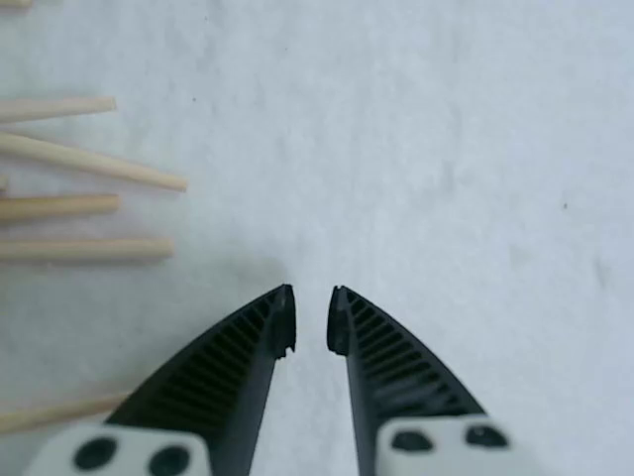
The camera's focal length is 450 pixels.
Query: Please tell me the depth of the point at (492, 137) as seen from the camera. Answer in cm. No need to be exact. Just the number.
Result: 20
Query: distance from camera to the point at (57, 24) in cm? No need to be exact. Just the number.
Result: 14
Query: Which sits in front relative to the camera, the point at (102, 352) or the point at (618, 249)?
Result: point at (102, 352)
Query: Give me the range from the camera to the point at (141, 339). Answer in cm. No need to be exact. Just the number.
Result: 15
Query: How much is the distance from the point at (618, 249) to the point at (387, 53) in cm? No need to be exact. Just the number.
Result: 15
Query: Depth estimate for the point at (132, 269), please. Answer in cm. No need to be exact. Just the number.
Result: 15
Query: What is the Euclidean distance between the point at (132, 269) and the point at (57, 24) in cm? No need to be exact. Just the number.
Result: 8
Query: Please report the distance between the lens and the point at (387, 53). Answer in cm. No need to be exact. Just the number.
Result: 18
